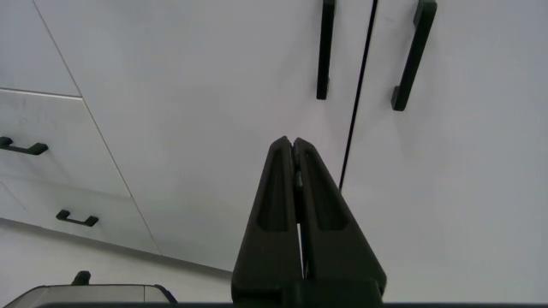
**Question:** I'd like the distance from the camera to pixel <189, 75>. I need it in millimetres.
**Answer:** 331

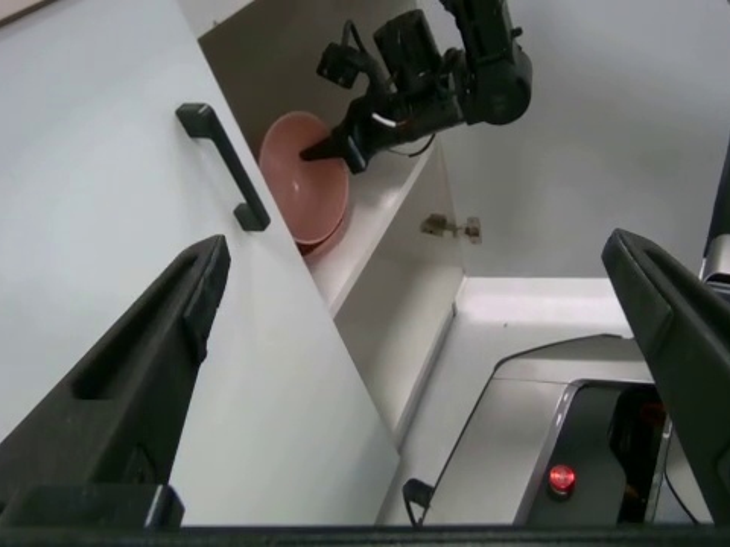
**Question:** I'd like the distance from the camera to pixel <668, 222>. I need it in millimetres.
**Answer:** 750

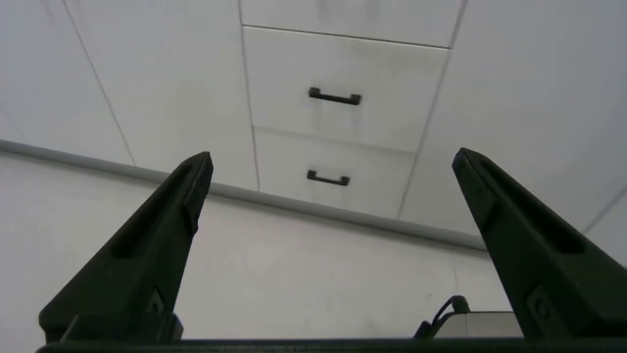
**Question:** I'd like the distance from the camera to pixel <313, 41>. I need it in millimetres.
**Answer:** 588

